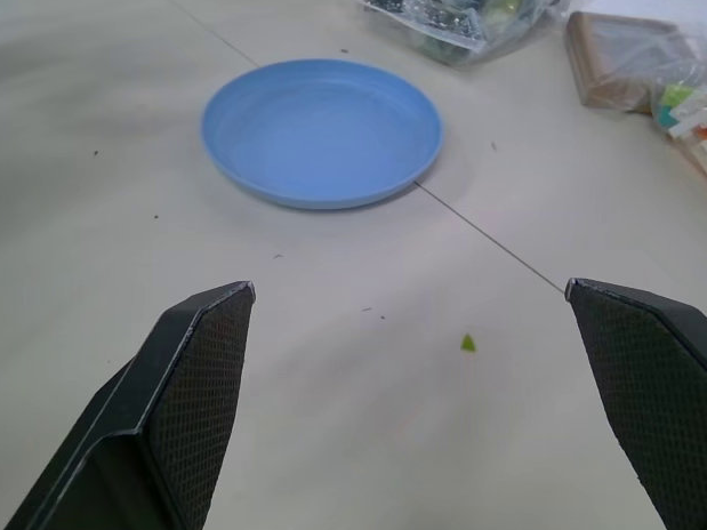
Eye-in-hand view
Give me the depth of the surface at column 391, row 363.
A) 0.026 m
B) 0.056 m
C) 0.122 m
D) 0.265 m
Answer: D
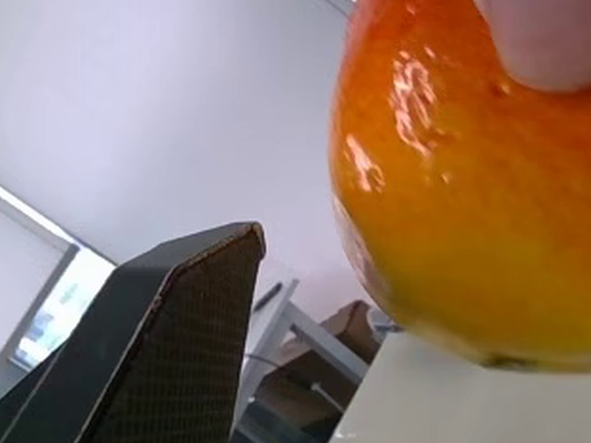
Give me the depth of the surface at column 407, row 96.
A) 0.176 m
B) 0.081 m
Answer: B
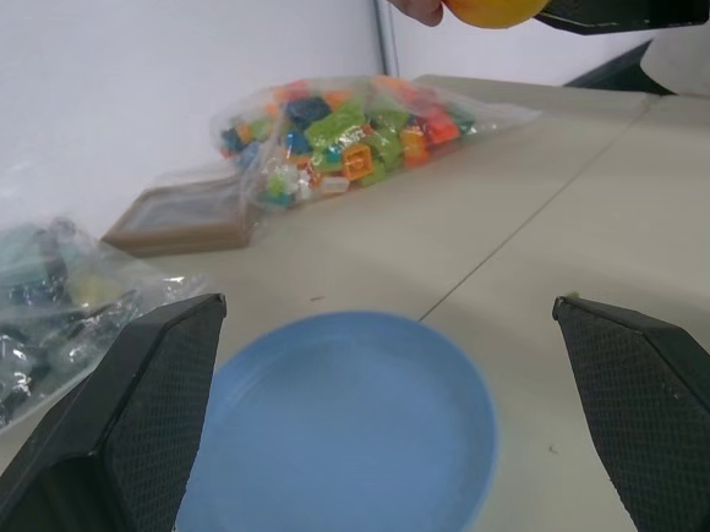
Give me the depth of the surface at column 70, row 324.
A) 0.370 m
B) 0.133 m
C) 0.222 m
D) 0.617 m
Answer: A
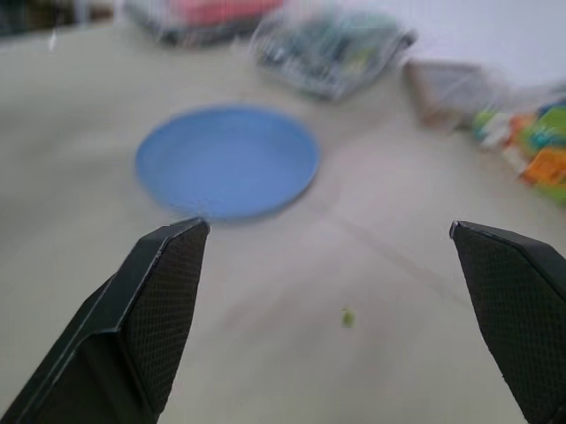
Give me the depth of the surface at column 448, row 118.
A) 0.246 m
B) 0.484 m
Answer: B
